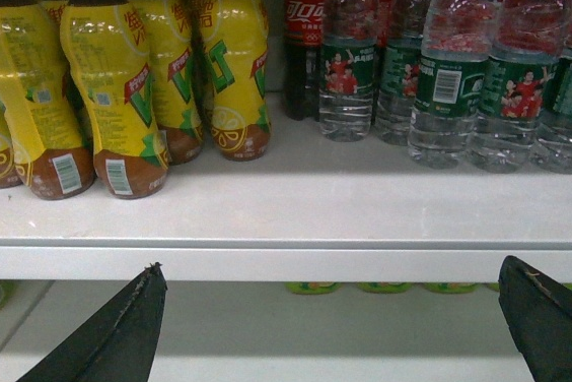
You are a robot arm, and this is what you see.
distance from fingertips to the cola bottle at (304, 40):
442 mm
